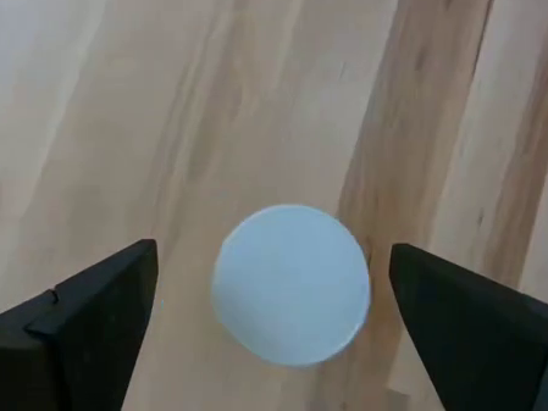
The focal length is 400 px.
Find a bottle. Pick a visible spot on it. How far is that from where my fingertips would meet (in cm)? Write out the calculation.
Where the fingertips would meet: at (281, 264), depth ≈ 11.0 cm
Bottle: at (292, 284), depth ≈ 11.2 cm
Forward = object depth − fingertip depth = 11.2 − 11.0 = 0.2 cm
Right of the fingertips ≈ 0.3 cm
Down from the fingertips ≈ 0.6 cm
Total distance = √(forward² + right² + down²) = √(0.2² + 0.3² + 0.6²) = 0.7 cm
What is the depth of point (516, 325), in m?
0.07
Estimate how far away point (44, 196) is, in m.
0.18
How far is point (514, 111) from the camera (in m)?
0.18
